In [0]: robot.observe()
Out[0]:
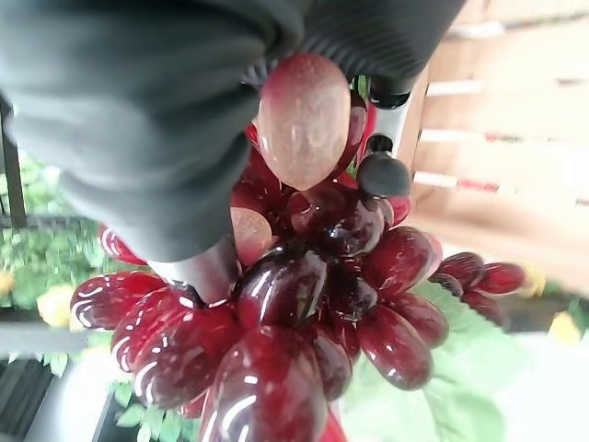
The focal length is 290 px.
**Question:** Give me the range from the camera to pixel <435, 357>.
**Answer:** It's about 12.4 cm away.

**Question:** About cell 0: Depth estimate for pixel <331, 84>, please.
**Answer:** Approximately 7.9 cm.

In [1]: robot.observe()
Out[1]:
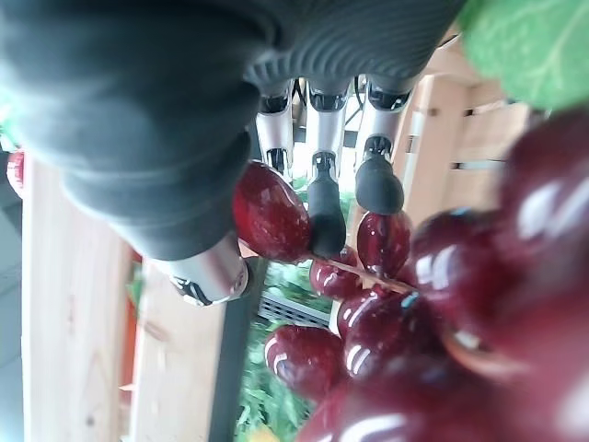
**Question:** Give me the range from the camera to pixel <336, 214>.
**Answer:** It's roughly 13.6 cm from the lens.

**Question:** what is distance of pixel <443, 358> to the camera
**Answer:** It's roughly 7.4 cm from the lens.

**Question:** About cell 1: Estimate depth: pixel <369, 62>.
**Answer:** 8.0 cm or so.

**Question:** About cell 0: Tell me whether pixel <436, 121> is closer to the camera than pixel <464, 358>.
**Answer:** no

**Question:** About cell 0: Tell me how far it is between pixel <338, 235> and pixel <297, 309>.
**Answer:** Looks like 3.1 cm.

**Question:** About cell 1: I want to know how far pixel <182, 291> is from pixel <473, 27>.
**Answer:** That's roughly 10.1 cm.

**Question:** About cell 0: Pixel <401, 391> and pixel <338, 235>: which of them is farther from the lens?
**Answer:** It's pixel <401, 391>.

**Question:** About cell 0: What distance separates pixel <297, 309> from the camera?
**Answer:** 8.1 cm, roughly.

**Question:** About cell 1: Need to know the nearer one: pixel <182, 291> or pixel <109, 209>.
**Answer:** The nearer one is pixel <109, 209>.

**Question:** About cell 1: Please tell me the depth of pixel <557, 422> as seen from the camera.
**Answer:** It's about 5.2 cm away.

